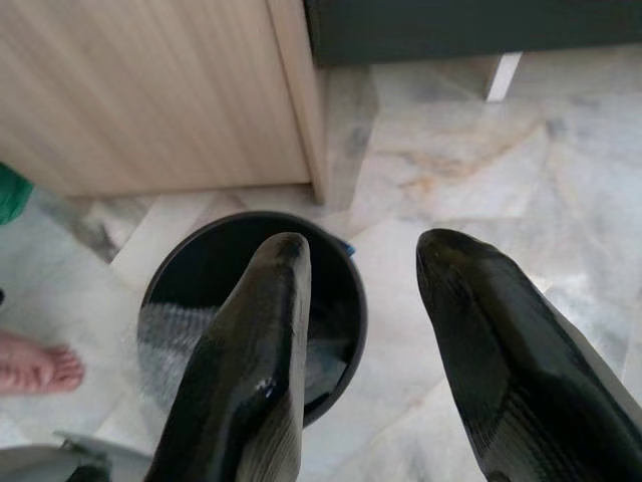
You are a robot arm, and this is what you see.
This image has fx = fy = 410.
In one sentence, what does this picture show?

Two black gripper fingers hover above a pale marble-look floor, with a round black bin holding some bubble wrap below them.

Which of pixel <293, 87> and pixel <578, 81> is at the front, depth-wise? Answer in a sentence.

Pixel <293, 87> is closest.

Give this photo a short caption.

Gripper above a black bin

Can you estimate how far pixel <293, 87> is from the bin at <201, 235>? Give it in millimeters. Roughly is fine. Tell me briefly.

Just about 244 mm.

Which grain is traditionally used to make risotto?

Short-grain rice, such as arborio

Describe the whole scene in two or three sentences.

The camera looks down past two shiny black gripper fingers at a floor with a marble-like pattern. A round black bin with clear bubbly plastic in it stands next to a light wood-look panel, and a dark piece of furniture with a white leg is at the top. Part of a person's bare foot shows at the left edge.

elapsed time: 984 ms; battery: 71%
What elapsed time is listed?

The listed elapsed time is 984 ms.

